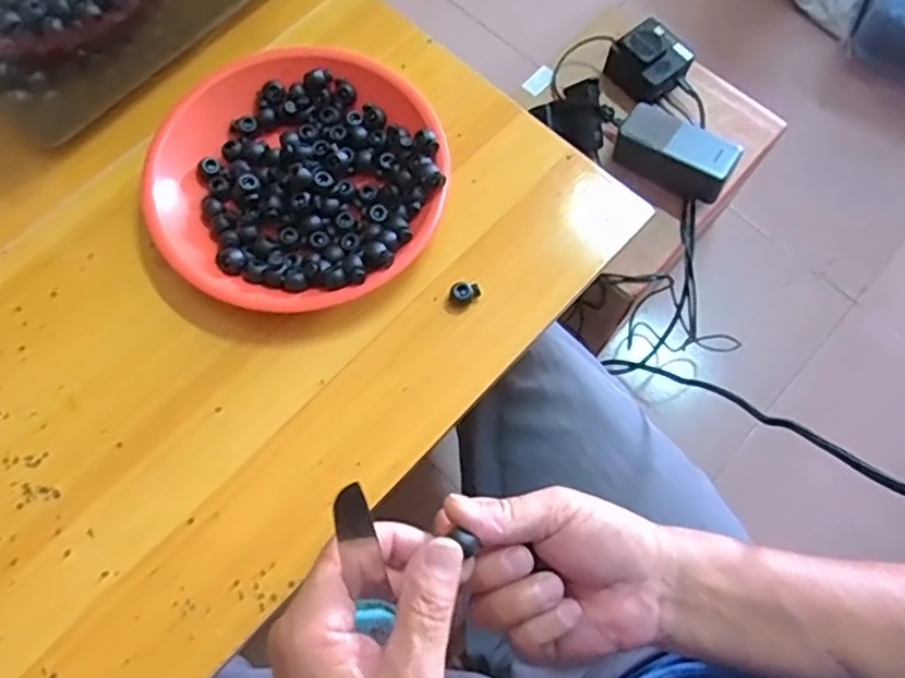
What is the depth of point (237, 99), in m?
0.435
